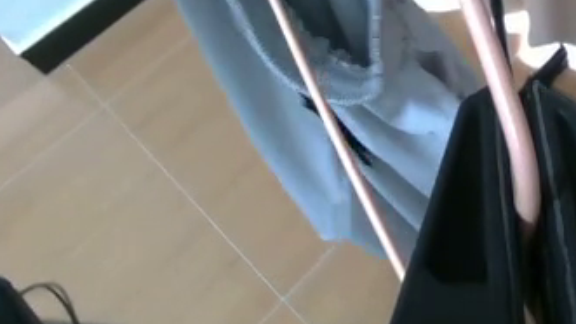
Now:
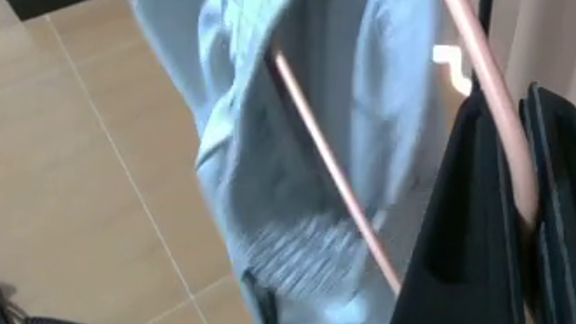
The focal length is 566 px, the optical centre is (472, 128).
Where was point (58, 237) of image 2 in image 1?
[145, 273]
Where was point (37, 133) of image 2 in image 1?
[95, 180]
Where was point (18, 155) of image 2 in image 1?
[85, 205]
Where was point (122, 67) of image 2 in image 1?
[151, 94]
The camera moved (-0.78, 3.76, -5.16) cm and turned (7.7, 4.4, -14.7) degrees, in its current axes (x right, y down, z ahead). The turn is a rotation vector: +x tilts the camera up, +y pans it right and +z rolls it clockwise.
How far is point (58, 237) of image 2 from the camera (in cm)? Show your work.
In image 1: (145, 273)
Lens distortion: too large to triangulate
Depth by eye ≈ 111.7 cm
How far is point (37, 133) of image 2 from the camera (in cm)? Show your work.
In image 1: (95, 180)
Lens distortion: too large to triangulate
Depth by eye ≈ 127.5 cm
